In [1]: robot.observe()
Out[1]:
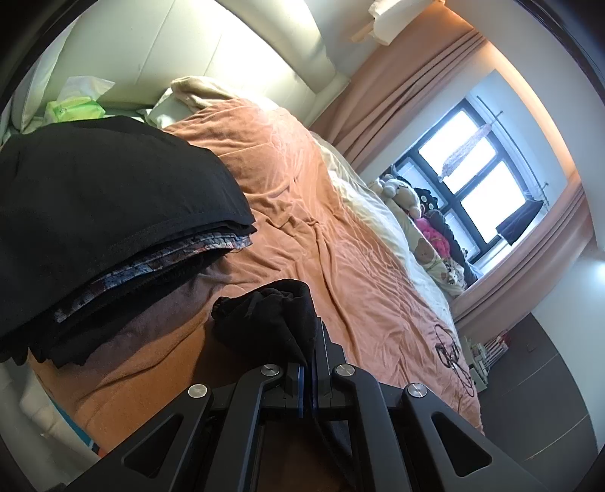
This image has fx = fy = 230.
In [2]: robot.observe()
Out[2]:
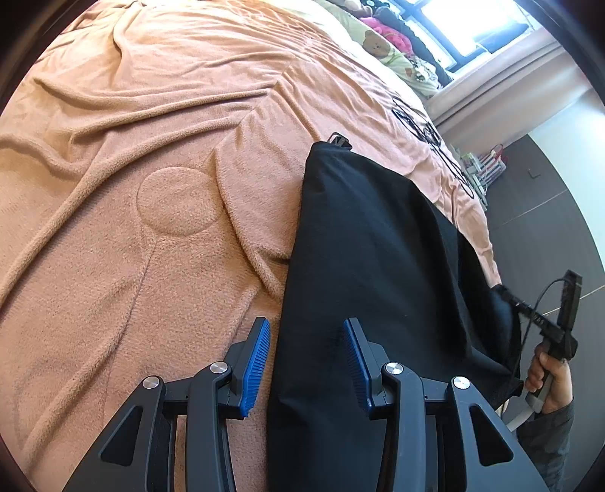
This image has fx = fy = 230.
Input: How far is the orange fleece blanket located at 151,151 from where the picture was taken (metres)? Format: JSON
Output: {"answer_m": 0.11}
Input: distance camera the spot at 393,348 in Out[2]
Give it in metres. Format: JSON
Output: {"answer_m": 0.14}
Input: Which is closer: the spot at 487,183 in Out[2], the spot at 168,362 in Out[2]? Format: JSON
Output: {"answer": "spot at 168,362 in Out[2]"}
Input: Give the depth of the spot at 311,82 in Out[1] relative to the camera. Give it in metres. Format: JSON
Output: {"answer_m": 1.09}
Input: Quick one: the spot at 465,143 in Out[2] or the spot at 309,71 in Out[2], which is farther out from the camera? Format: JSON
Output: {"answer": "spot at 465,143 in Out[2]"}
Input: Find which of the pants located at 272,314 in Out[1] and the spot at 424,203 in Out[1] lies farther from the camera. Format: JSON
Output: {"answer": "spot at 424,203 in Out[1]"}
